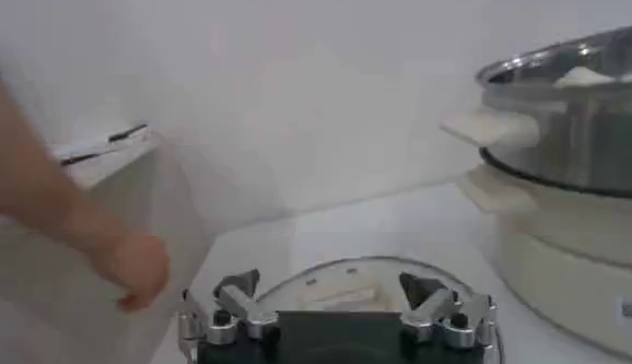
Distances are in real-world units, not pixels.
How far are the spot at (627, 356) and the spot at (584, 270) from each other? A rough figure will do. Answer in a sentence.
The vector from the spot at (627, 356) to the spot at (584, 270) has a length of 78 mm.
What is the distance between the camera and the spot at (576, 24)? A rough figure will do. Answer in a sentence.
The distance from the camera to the spot at (576, 24) is 558 mm.
In this picture, how far from the camera is the spot at (194, 10)? A rough figure will do. Answer in a sentence.
The estimated depth of the spot at (194, 10) from the camera is 576 mm.
